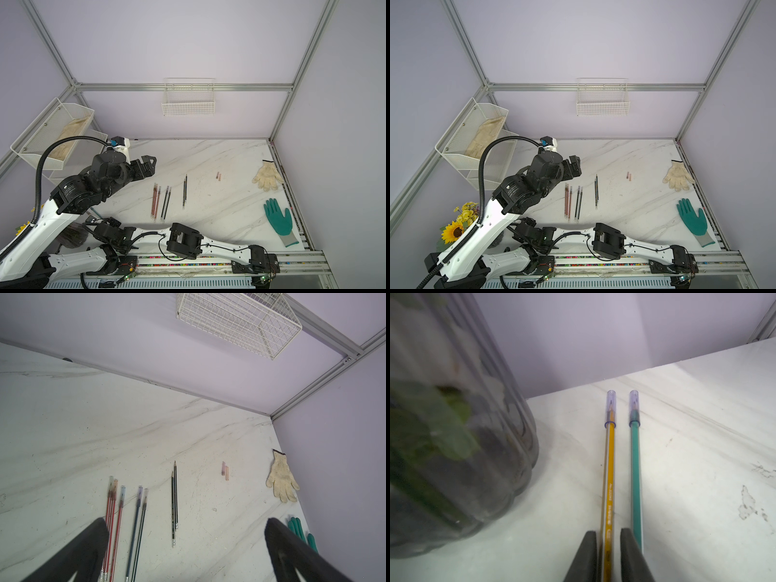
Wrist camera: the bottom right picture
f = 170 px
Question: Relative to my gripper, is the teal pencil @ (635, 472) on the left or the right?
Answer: right

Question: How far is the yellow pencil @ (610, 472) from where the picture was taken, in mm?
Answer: 131

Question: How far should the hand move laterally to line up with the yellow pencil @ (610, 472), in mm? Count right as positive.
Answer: +2

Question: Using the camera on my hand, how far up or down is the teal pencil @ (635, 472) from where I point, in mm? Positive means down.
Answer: -8

